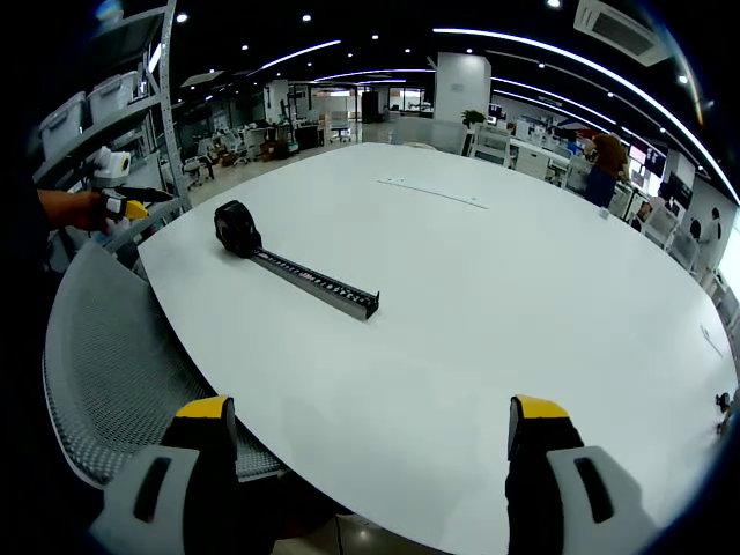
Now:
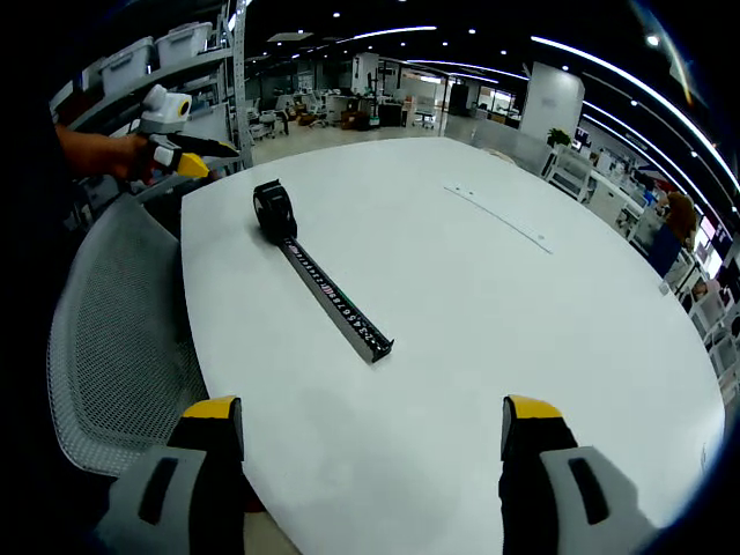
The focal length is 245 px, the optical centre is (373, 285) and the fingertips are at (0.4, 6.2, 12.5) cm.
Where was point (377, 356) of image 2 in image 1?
[370, 310]
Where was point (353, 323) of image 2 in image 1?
[338, 293]
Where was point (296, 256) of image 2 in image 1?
[268, 260]
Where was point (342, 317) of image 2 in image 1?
[327, 292]
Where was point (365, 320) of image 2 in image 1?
[349, 287]
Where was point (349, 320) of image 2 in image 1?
[334, 292]
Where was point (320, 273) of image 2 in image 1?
[295, 266]
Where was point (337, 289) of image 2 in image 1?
[314, 273]
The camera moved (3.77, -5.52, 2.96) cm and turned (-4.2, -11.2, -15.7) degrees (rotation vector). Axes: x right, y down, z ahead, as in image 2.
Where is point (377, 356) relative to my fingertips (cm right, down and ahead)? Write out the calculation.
Same point in image 1: (370, 310)
Lens distortion: small
With the camera's turn undone = (370, 310) rotated by (4.2, 11.2, 15.7) degrees = (413, 297)
Disparity in y = 297 − 356 = -59 px
Pixels from centre = 297 − 285 = 12 px
Depth = (focal length × move down − pixels from centre × move ahead) / disparity = (245 × (-5.52) − 12 × 2.96) / (-59) = (-1352.4 − 35.52) / (-59) = -1387.92 / (-59) = 23.5 cm
Right of the camera ≈ 0.4 cm
Down from the camera ≈ 7.0 cm
Offset = (right, down, depth) − fingertips = (0.4, 7.0, 23.5) − (0.4, 6.2, 12.5) = (0.0, 0.8, 11.0) cm
Between the fingers? no
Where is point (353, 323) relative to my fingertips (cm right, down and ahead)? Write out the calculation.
Same point in image 1: (338, 293)
Lens distortion: small
With the camera's turn undone = (338, 293) rotated by (4.2, 11.2, 15.7) degrees = (387, 272)
Disparity in y = 272 − 323 = -51 px
Pixels from centre = 272 − 285 = -13 px
Depth = (focal length × move down − pixels from centre × move ahead) / disparity = (245 × (-5.52) − (-13) × 2.96) / (-51) = (-1352.4 − (-38.48)) / (-51) = -1313.92 / (-51) = 25.8 cm
Right of the camera = (x − centre x) × depth / focal length = (353 − 373) × 25.8 / 245 = -2.1 cm
Down from the camera = (y − centre y) × depth / focal length = (323 − 285) × 25.8 / 245 = 4.0 cm
Offset = (right, down, depth) − fingertips = (-2.1, 4.0, 25.8) − (0.4, 6.2, 12.5) = (-2.5, -2.2, 13.3) cm
Between the fingers? no
